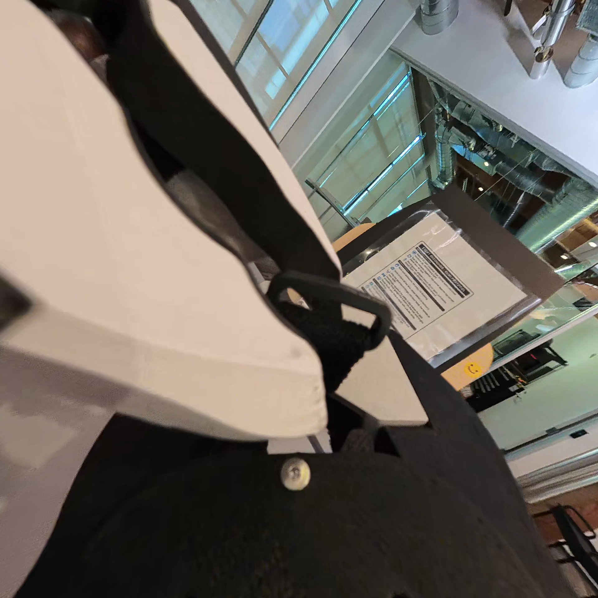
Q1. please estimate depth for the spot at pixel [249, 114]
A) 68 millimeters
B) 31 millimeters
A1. A

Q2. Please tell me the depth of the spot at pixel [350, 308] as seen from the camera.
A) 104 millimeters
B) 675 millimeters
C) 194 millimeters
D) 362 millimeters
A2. A

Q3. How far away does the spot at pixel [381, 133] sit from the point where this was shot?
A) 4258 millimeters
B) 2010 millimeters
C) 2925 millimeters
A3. A

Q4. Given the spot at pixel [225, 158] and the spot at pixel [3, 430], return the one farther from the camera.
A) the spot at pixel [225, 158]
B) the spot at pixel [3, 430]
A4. B

